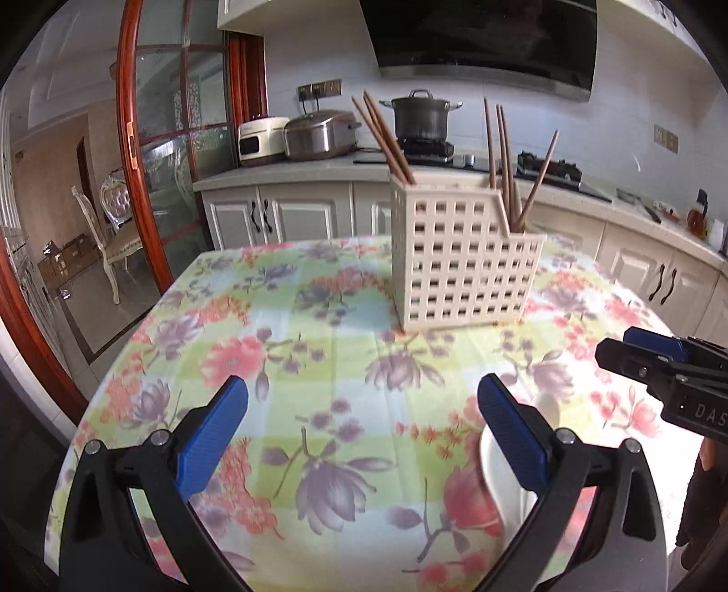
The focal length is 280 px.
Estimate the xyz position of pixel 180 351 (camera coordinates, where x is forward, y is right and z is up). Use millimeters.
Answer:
(271, -209, -60)

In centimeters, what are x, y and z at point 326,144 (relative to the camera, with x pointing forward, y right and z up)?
(97.3, -14.0, 60.7)

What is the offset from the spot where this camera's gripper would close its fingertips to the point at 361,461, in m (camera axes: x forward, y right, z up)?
(0.045, -0.001, -0.079)

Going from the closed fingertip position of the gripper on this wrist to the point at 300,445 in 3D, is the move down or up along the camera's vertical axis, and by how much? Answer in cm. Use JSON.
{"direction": "down", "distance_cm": 7.4}

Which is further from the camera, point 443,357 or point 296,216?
point 296,216

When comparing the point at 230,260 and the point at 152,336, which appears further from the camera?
the point at 230,260

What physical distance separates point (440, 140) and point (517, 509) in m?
0.99

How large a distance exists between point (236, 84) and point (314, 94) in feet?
1.57

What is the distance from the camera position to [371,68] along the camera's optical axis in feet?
3.25

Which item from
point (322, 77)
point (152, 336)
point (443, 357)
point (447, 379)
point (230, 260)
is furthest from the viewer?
point (322, 77)

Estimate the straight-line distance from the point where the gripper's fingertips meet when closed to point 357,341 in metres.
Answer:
0.15

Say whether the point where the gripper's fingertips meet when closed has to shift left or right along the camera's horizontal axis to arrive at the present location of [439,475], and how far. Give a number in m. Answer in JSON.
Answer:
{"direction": "right", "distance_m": 0.053}

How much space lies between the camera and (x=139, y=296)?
71.73 inches

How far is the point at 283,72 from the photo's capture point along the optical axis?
1132 mm

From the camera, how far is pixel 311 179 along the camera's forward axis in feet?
2.62

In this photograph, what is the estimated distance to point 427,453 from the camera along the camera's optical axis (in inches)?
6.96

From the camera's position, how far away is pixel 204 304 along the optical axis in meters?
0.35

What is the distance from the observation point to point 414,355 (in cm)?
26.1

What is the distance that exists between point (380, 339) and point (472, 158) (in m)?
0.67

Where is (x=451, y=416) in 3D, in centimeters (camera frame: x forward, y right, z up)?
(20.1, 7.0, -9.2)

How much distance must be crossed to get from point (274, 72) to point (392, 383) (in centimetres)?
171.8

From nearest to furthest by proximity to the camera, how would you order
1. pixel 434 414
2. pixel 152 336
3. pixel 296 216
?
pixel 434 414 → pixel 152 336 → pixel 296 216

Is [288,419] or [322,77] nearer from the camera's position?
[288,419]

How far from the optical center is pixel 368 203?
2.618ft

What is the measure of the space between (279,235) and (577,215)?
38.74 inches

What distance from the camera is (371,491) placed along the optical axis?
15.5cm

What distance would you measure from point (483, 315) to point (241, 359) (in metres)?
0.25
